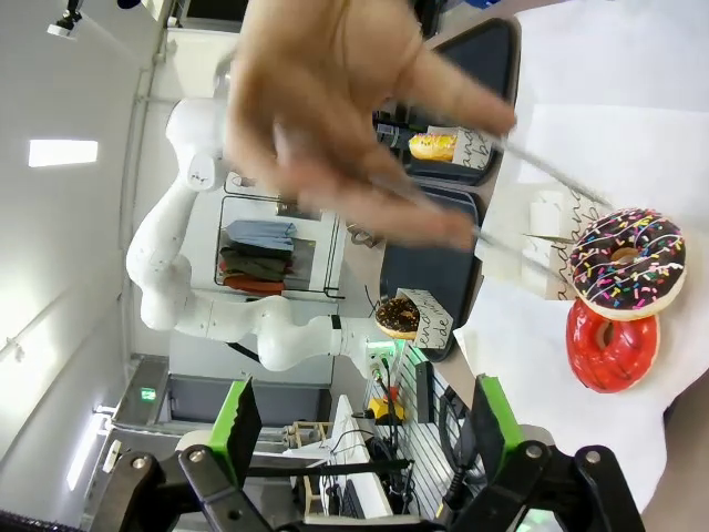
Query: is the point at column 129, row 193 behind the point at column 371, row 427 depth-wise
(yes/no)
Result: Yes
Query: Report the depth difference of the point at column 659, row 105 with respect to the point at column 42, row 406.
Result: -195.3 centimeters
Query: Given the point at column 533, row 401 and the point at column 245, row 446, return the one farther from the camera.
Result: The point at column 533, row 401
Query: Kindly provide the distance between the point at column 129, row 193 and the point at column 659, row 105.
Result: 422.6 centimeters
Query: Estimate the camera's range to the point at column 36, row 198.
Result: 211.2 centimeters
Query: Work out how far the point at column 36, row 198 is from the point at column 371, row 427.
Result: 264.2 centimeters
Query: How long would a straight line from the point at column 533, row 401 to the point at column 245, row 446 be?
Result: 33.6 centimeters
